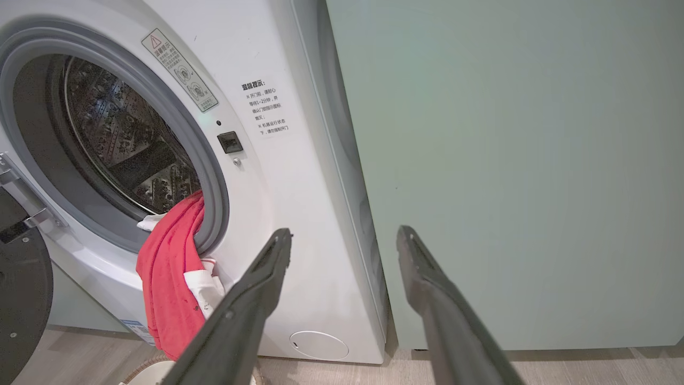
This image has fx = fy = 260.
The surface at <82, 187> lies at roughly 413 mm from the camera.
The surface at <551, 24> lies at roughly 178 mm from the camera.
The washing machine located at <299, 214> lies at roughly 300 mm from the camera.
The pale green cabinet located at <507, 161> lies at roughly 237 mm from the camera.
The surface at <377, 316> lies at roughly 421 mm from the camera.
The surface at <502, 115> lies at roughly 217 mm from the camera.
